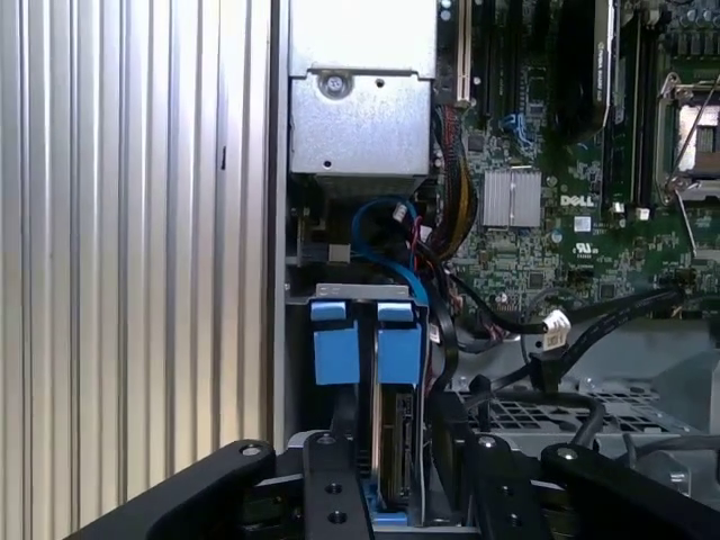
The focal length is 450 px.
Query: Which is farther out, the spot at column 408, row 386 or the spot at column 77, row 213? Reply in plain English.
Result: Of the spot at column 408, row 386 and the spot at column 77, row 213, the one sitting further away is the spot at column 77, row 213.
Query: Which is farther out, the spot at column 443, row 104 or the spot at column 135, row 53? Reply in plain English.
Result: Of the spot at column 443, row 104 and the spot at column 135, row 53, the one sitting further away is the spot at column 135, row 53.
Query: Is the gap between the camera and the spot at column 188, row 234 smaller than 200 mm?
Result: no
Query: How far away does the spot at column 653, row 86 sit from the point where this was shot, in millimeters? Reply in plain English.
Result: In camera coordinates, the spot at column 653, row 86 has a depth of 334 mm.
Query: Estimate how far from the lens the spot at column 122, row 149 is. Measure in millimeters. Reply in plain English.
Result: The z-distance from the camera to the spot at column 122, row 149 is 356 mm.
Query: I'd like to know the distance between the spot at column 135, row 53 and the spot at column 443, row 104. Measure in millimeters. Reply in plain English.
Result: The actual distance between the spot at column 135, row 53 and the spot at column 443, row 104 is close to 257 mm.
